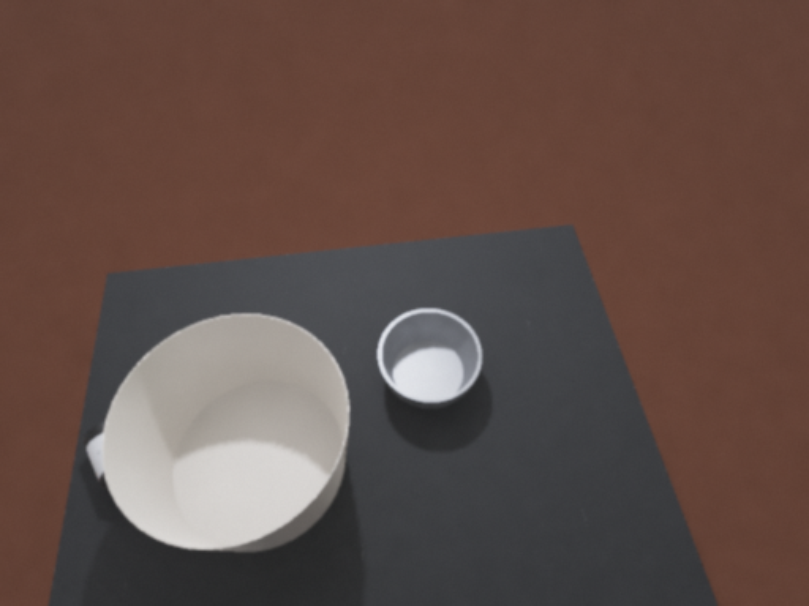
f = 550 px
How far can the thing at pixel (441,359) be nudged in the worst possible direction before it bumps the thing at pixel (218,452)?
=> ~6.6cm
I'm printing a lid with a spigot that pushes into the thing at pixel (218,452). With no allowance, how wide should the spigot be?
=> ~25.1cm
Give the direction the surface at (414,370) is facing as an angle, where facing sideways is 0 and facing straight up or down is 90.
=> ~90°
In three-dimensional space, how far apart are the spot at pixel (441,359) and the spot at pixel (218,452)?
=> ~32.0cm
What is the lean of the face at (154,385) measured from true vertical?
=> ~6°
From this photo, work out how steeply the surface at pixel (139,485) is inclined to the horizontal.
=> ~84°
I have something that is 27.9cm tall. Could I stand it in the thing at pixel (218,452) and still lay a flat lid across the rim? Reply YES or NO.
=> NO
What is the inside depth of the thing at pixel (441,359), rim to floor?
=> ~5.6cm
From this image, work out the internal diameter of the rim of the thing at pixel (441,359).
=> ~12.7cm
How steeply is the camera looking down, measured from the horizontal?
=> ~58°
